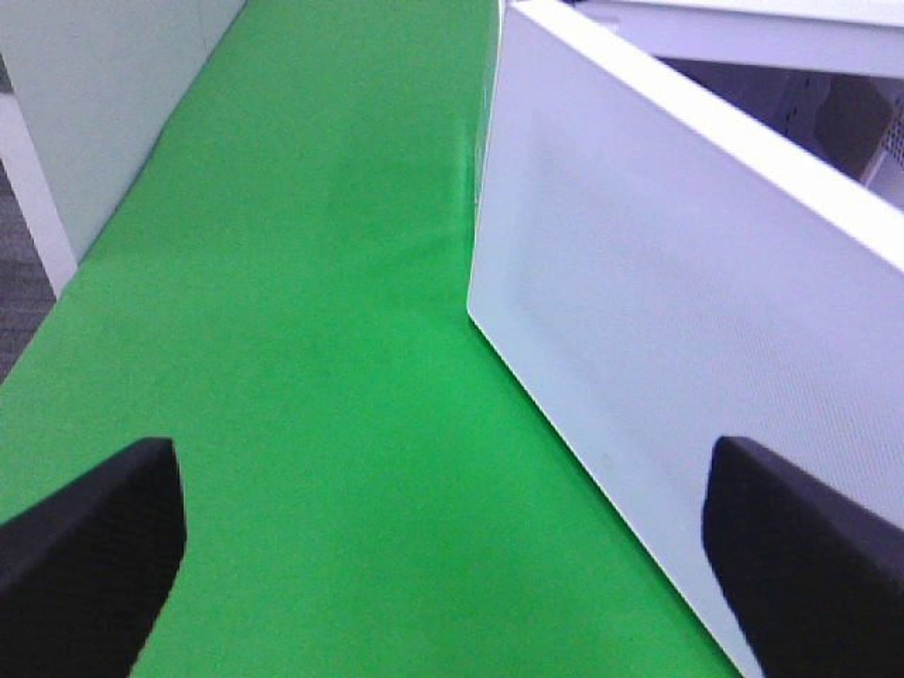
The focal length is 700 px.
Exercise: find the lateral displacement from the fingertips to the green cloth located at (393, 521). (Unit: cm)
2.9 cm to the left.
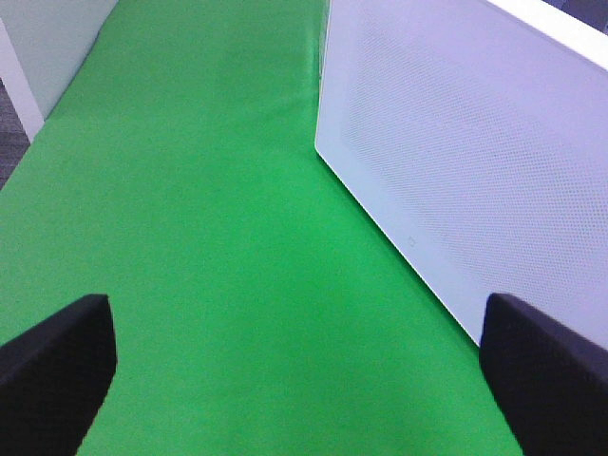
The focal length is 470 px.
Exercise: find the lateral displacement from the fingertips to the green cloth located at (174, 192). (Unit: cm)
12.3 cm to the left.
